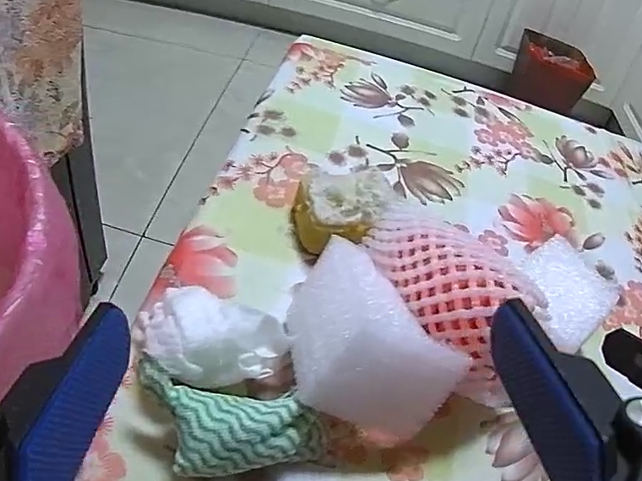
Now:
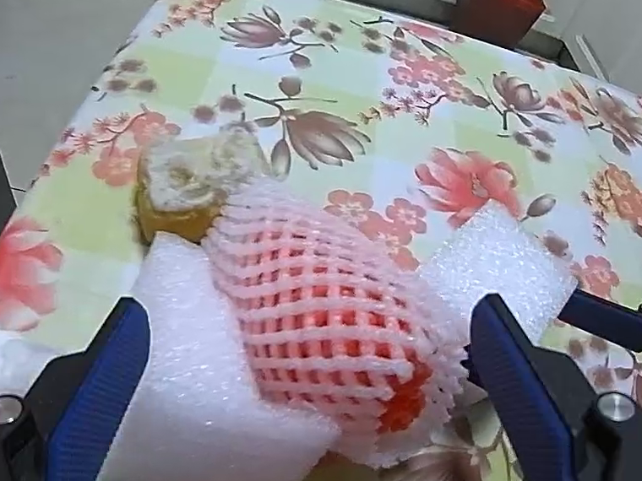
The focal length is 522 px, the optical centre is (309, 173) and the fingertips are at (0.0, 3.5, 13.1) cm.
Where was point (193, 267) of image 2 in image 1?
[363, 258]
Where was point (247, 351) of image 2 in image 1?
[411, 313]
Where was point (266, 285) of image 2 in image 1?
[420, 268]
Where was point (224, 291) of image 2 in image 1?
[385, 276]
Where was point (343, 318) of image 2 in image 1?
[480, 297]
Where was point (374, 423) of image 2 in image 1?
[491, 372]
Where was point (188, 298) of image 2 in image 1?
[368, 274]
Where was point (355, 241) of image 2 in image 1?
[478, 247]
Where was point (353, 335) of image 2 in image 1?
[488, 310]
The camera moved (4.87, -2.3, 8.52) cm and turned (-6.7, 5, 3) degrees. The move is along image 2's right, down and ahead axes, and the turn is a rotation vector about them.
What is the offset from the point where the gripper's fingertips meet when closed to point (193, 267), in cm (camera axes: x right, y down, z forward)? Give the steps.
Match in image 1: (363, 258)
Lens distortion: small
With the camera's turn undone = (363, 258) rotated by (6.7, -5, -3) degrees = (320, 194)
Shift in x = 320 - 193 = 127 px
Pixels from centre = 320 - 309 = 11 px
Depth = (focal length * move right - pixels from centre * move ahead) / shift = (522 * 4.87 - 11 * 8.52) / 127 = (2542.14 - 93.72) / 127 = 2448.42 / 127 = 19.3 cm
Right of the camera ~ -4.4 cm
Down from the camera ~ 3.6 cm
From the fingertips = (right, down, depth) - fingertips = (-4.4, 3.6, 19.3) - (0.0, 3.5, 13.1) = (-4.4, 0.1, 6.2) cm
Is that point where the fingertips would close? no
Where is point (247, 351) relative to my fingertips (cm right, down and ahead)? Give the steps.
Match in image 1: (411, 313)
Lens distortion: small
With the camera's turn undone = (411, 313) rotated by (6.7, -5, -3) degrees = (368, 244)
Shift in x = 368 - 247 = 121 px
Pixels from centre = 368 - 309 = 59 px
Depth = (focal length * move right - pixels from centre * move ahead) / shift = (522 * 4.87 - 59 * 8.52) / 121 = (2542.14 - 502.68) / 121 = 2039.46 / 121 = 16.9 cm
Right of the camera ~ -2.1 cm
Down from the camera ~ 6.1 cm
From the fingertips = (right, down, depth) - fingertips = (-2.1, 6.1, 16.9) - (0.0, 3.5, 13.1) = (-2.1, 2.6, 3.8) cm
Is that point where the fingertips would close? no
